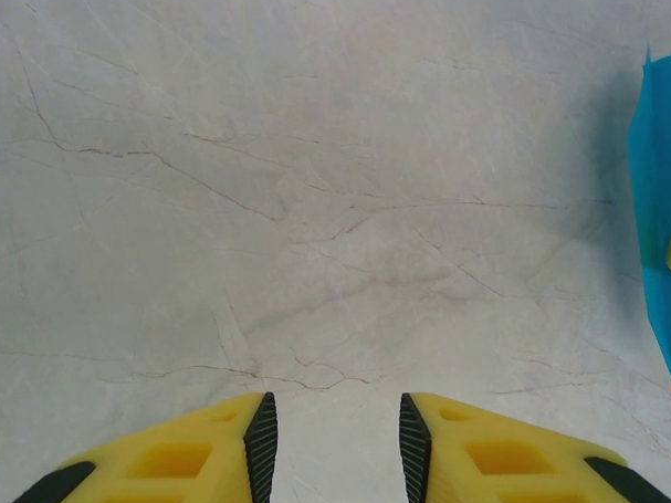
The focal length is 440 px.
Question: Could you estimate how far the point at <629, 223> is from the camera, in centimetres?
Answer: That's 27.2 centimetres.

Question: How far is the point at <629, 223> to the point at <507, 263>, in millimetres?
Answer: Looks like 102 millimetres.

